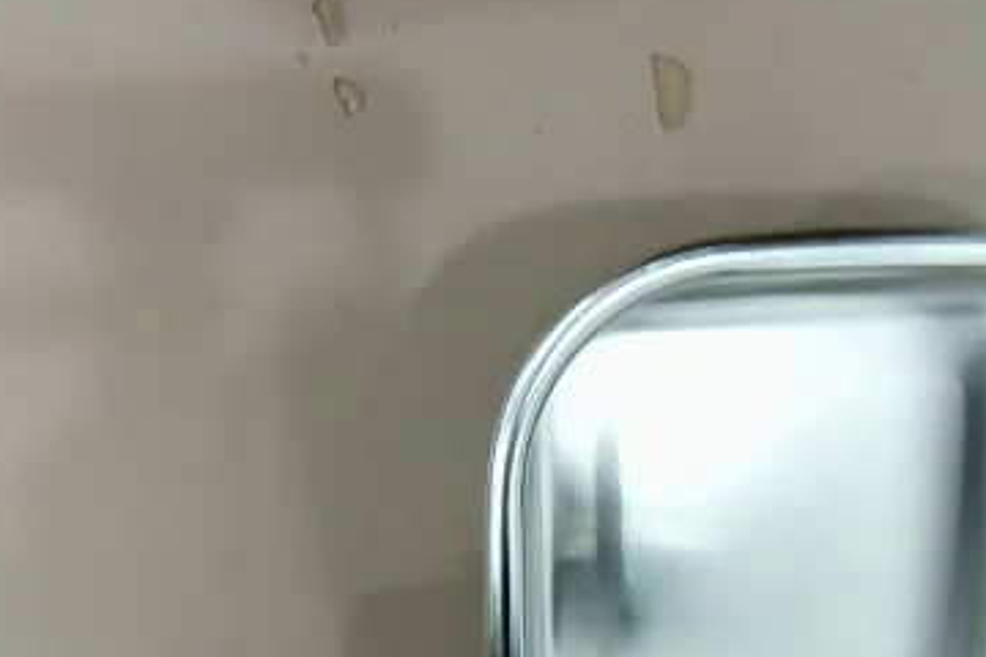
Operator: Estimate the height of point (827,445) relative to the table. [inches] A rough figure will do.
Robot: about 0 inches
